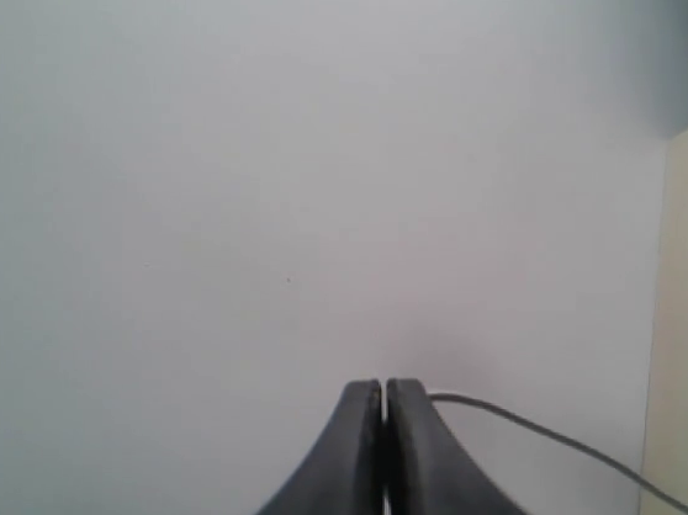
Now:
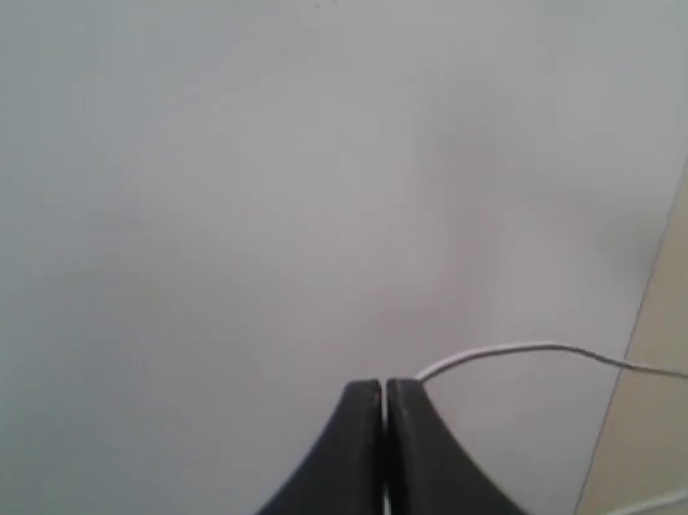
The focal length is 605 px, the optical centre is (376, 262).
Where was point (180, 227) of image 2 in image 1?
[145, 502]
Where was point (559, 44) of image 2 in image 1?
[507, 288]
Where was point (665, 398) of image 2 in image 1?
out of view
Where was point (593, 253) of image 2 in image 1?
[576, 488]
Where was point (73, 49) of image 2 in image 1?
[53, 334]
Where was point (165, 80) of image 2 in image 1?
[140, 354]
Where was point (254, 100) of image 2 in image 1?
[226, 363]
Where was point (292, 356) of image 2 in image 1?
out of view
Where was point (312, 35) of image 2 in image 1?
[281, 299]
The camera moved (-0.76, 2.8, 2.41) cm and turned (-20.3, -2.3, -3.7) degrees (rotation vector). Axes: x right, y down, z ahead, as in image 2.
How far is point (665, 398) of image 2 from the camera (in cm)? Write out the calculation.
Same point in image 1: out of view, so can't triangulate
Estimated depth: about 71.9 cm
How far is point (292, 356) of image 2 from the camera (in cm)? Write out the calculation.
Same point in image 1: out of view, so can't triangulate
Estimated depth: about 57.7 cm
